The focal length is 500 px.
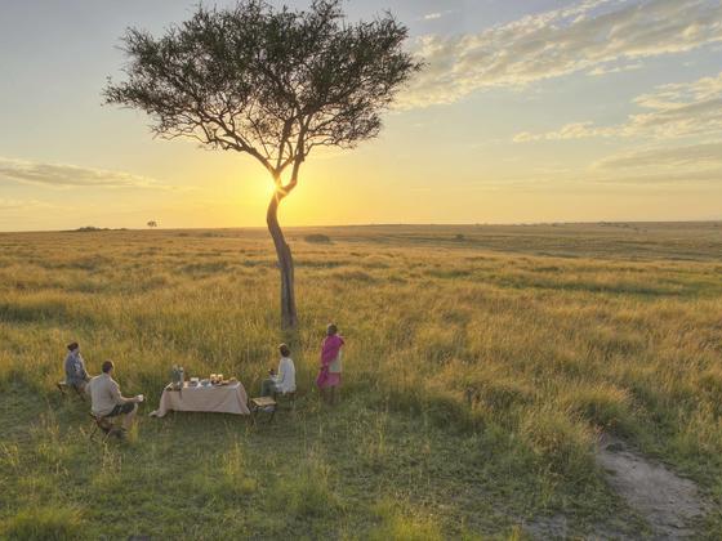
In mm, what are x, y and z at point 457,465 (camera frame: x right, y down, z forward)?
(1292, 2752, 7224)

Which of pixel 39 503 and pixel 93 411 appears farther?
pixel 93 411

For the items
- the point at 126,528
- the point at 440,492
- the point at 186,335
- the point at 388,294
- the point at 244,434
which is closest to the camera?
the point at 126,528

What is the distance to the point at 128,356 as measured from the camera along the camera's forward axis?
33.8 feet

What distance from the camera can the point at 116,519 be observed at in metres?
5.38

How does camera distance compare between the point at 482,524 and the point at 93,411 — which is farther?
the point at 93,411

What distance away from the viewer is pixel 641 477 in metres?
7.34

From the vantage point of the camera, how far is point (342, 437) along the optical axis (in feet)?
25.9

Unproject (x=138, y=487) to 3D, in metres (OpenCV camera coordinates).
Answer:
(-2.83, 2.74, 6.00)

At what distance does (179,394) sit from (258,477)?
2.43 meters

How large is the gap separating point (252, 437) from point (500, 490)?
368cm

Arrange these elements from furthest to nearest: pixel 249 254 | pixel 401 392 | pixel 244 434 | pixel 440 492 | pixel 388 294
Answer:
pixel 249 254 → pixel 388 294 → pixel 401 392 → pixel 244 434 → pixel 440 492

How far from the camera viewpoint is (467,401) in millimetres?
9024

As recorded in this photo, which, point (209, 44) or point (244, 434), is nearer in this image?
point (244, 434)

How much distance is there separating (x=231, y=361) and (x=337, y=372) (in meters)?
2.70

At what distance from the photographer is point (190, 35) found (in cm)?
1318

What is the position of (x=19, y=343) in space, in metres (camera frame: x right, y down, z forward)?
(-8.52, 1.81, 11.50)

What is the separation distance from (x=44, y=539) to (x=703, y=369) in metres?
12.5

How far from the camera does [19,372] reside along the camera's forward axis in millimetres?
9466

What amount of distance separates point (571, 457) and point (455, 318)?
9517 millimetres

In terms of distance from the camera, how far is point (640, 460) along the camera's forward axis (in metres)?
7.84

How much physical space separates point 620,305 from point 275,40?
15.8 metres

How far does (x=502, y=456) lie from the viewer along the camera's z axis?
7.42 metres
